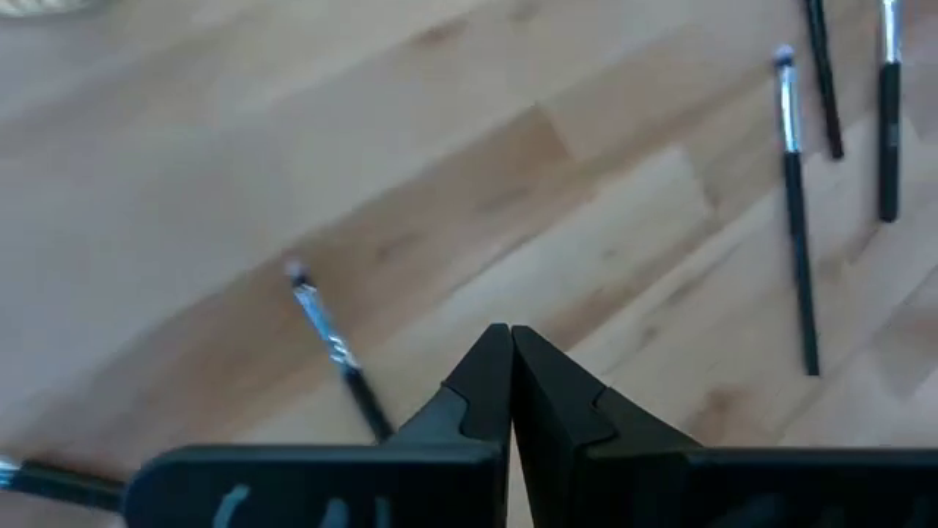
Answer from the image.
If the gripper moved sideways into the dark handle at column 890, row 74, which side of the gripper, left or right, would lead into the contact, as the camera sees it? Format: JSON
Answer:
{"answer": "right"}
Would someone who claims the dark handle lies left of the image centre be mistaken? Format: JSON
Answer:
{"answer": "yes"}
